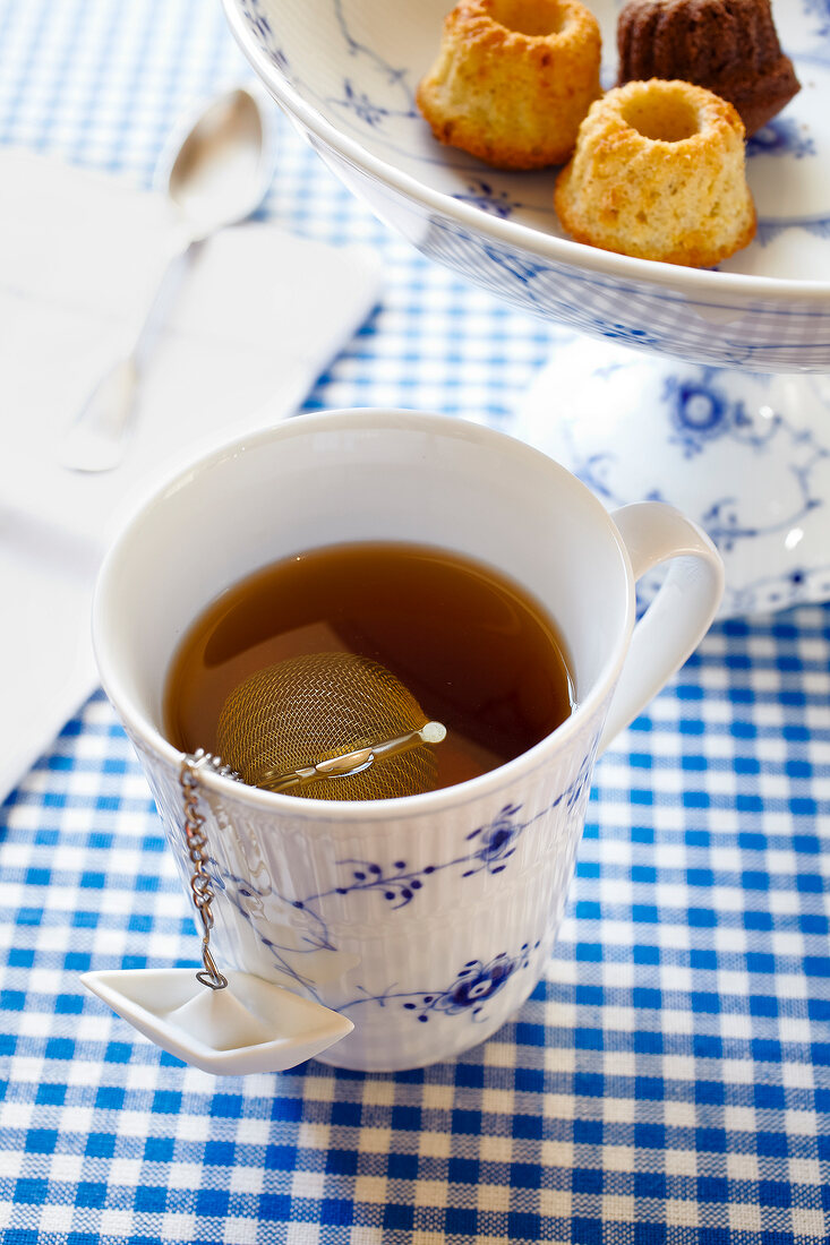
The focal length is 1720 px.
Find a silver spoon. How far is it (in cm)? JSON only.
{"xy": [202, 207], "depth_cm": 48.6}
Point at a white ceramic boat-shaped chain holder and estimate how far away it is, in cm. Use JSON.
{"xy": [221, 1019], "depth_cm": 29.1}
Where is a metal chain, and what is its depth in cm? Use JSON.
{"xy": [200, 856], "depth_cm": 27.4}
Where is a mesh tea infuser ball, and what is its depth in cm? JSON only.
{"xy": [330, 730], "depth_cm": 30.2}
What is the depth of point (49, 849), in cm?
36.0
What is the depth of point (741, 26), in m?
0.377
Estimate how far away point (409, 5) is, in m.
0.404
